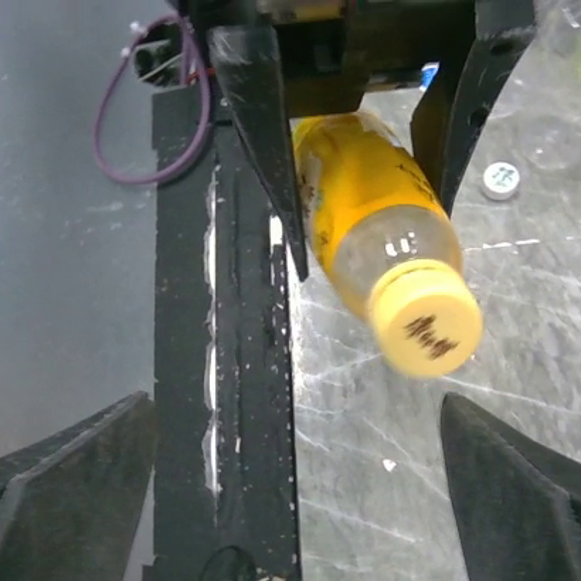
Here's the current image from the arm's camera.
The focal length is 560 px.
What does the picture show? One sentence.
Black gripper jaws hold a bottle with a yellow cap and an orange-yellow label over a scratched grey surface, with a purple cable loop off to the left.
I'm curious how wide the white cap located at [500, 176] is. No need to be exact. Write numbers in words.
three centimetres
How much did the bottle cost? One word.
Unknown
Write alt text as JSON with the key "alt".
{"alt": "Black robot gripper holding a bottle with a yellow cap above a scuffed grey surface"}
